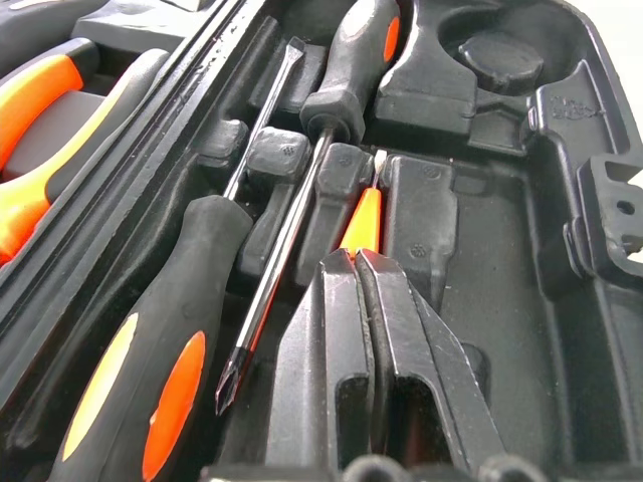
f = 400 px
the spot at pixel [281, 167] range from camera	12 cm
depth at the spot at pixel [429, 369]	7 cm
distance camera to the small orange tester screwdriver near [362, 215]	11 cm
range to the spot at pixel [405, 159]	12 cm
